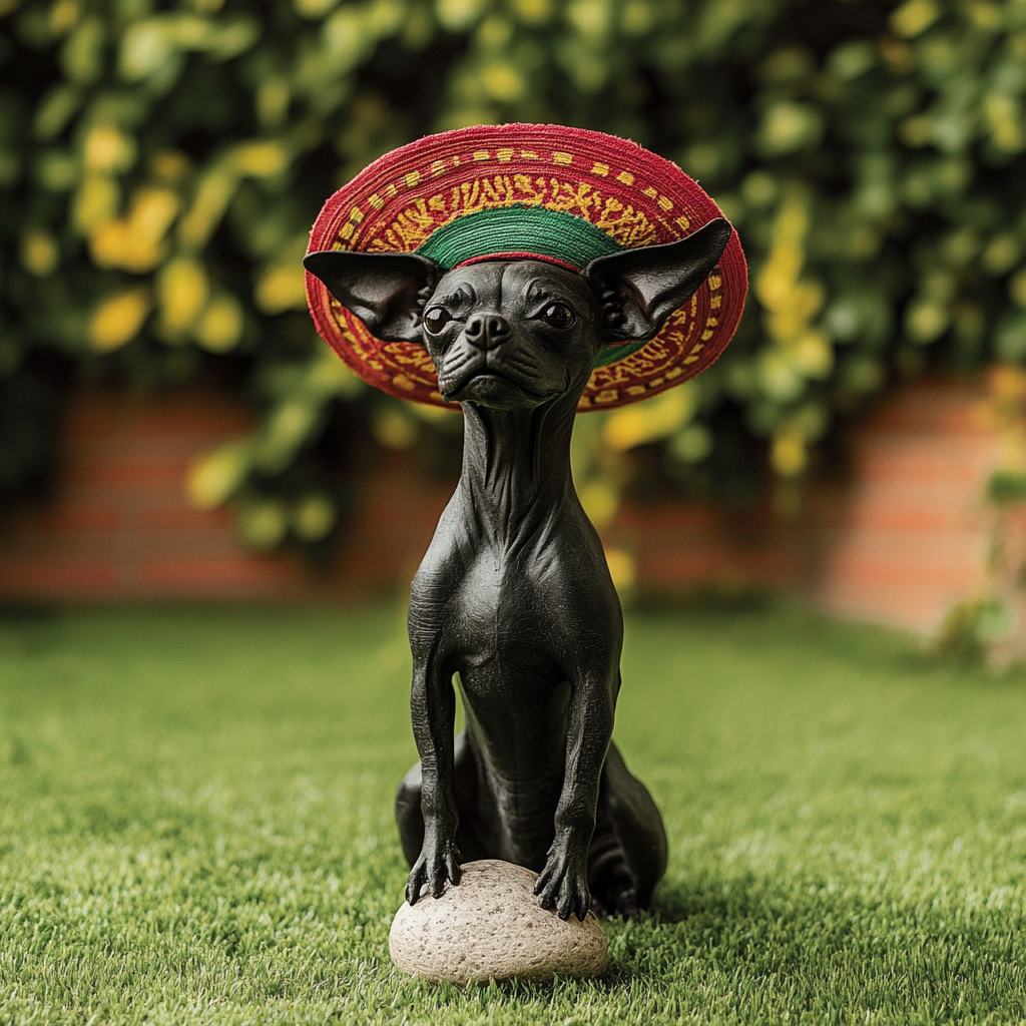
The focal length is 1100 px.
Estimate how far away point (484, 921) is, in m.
1.521
